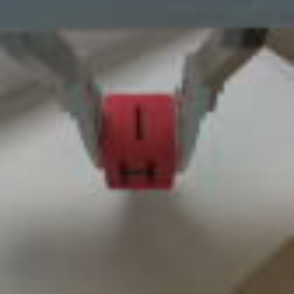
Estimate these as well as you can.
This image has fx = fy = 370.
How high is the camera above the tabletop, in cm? 20.5 centimeters
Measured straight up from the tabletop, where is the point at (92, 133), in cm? 7.2 centimeters
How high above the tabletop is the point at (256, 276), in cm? 6.4 centimeters
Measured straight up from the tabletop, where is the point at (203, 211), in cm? 0.0 centimeters
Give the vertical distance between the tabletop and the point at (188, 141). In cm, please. 6.4 centimeters
